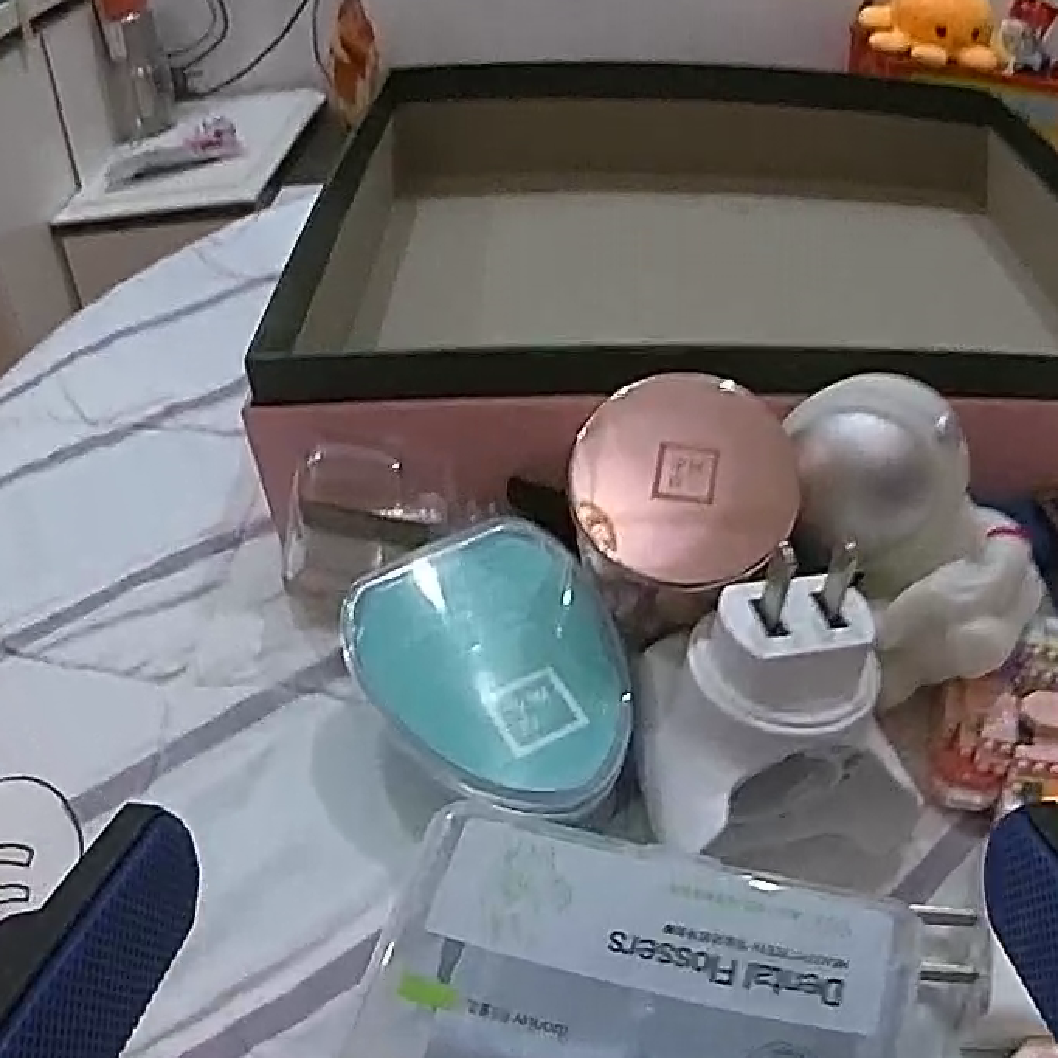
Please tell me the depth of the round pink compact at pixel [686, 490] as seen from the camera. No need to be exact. 18 centimetres
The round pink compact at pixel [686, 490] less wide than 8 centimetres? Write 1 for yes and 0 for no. 1
